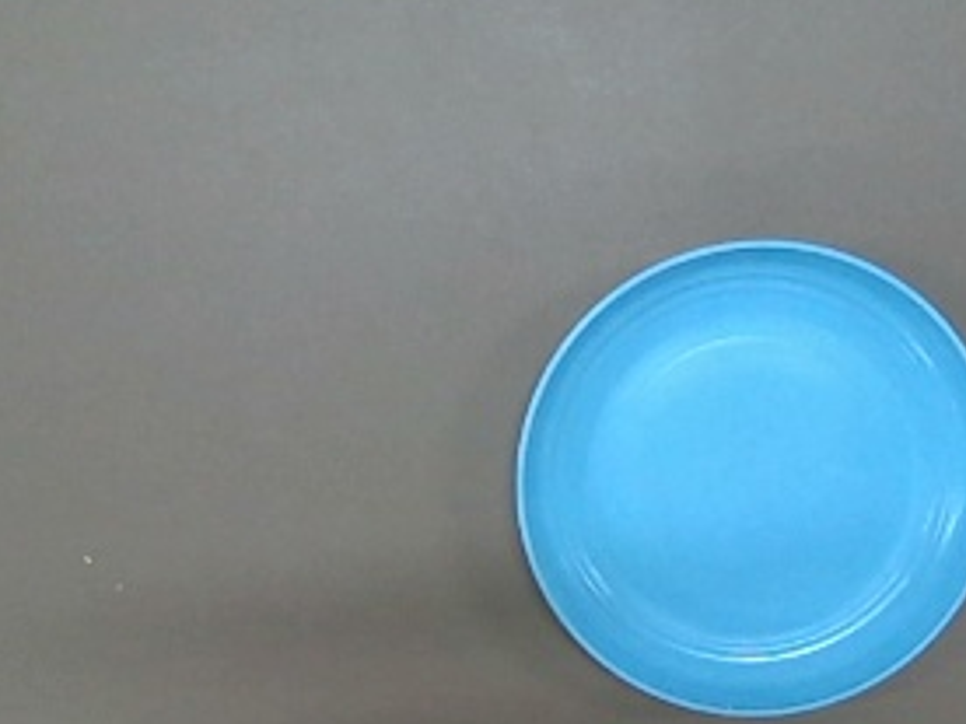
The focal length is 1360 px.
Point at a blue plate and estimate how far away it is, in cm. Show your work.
Pixel: (761, 473)
Edges: (759, 243), (759, 715)
Apparent span = 715 - 243 = 472 px
Physical span: about 19.5 cm
Depth = focal length * physical span / apparent span = 1360 * 19.5 / 472 = 56.2 cm
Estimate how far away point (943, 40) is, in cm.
54.9
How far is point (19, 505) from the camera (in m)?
0.584
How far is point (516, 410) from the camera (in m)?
0.573
